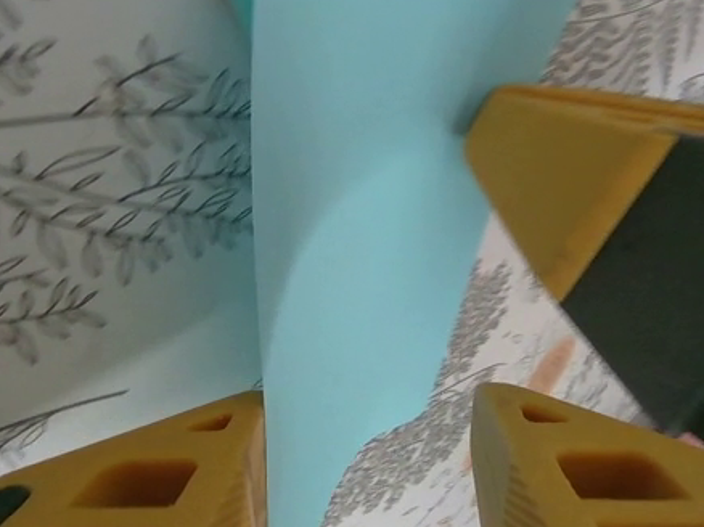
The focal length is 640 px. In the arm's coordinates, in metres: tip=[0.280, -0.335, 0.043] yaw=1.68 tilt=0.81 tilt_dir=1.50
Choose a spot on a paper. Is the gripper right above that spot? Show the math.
Paper: pixel (402, 37)
Where the gripper would land: (243, 310)
Offset right in the image ≈ 0.041 m
Offset up in the image ≈ 0.040 m
Image right, in the arm's axes = (cos(yaw), sin(yaw)) = (cos(1.68), sin(1.68)) = (-0.109, 0.994)
Image up, in the arm's axes = (-sin(yaw), cos(yaw)) = (-0.994, -0.109)
Move = offset right × image right + offset up × image up = 0.041 × (-0.109, 0.994) + 0.040 × (-0.994, -0.109) = (-0.044, 0.036) m
Goal = tip + move = (0.280, -0.335) + (-0.044, 0.036) = (0.236, -0.299) m
Length of the move = √((-0.044)² + 0.036²) = 0.057 m
Lined up (within 0.02 m)? 0.057 ≥ 0.02, so no
